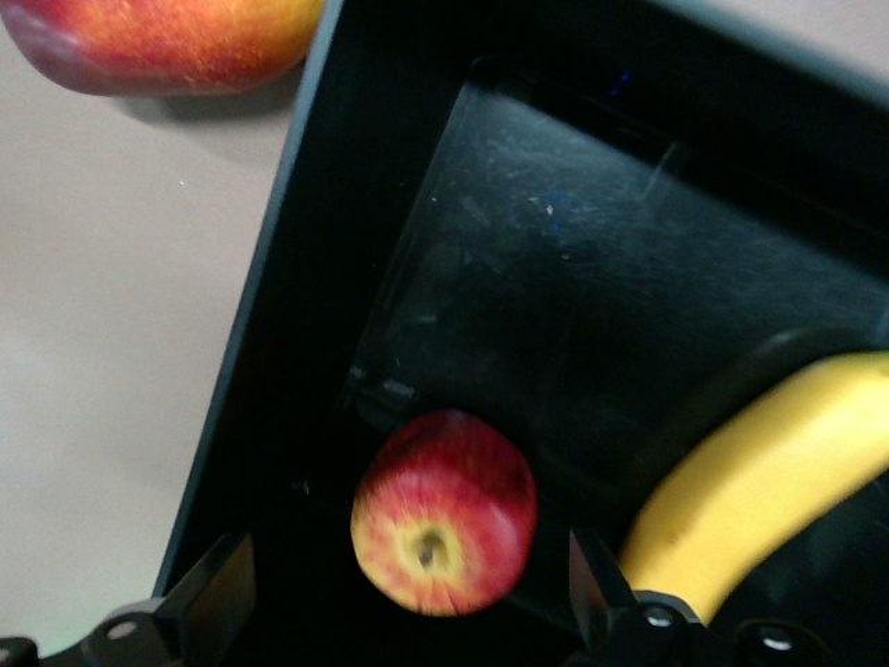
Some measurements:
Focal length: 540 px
1. Is the banana farther from the right or left edge of the photo?
left
2. A person stands in front of the camera, facing it. Which of their hands, left or right, is farther from the banana?
right
